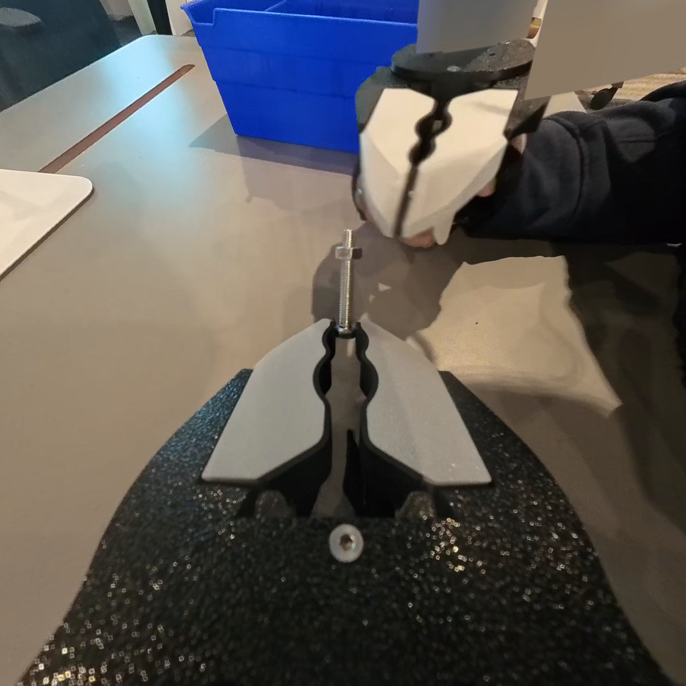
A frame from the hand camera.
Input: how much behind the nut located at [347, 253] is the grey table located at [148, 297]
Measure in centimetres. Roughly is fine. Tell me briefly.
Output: Roughly 10 centimetres farther from the camera.
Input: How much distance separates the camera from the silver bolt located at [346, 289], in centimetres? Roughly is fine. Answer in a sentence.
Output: The camera is 12 centimetres from the silver bolt located at [346, 289].
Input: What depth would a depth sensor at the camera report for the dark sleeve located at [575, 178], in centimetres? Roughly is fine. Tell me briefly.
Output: 21 centimetres.
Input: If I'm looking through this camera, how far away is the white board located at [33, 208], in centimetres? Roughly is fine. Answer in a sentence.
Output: I'd estimate 27 centimetres.
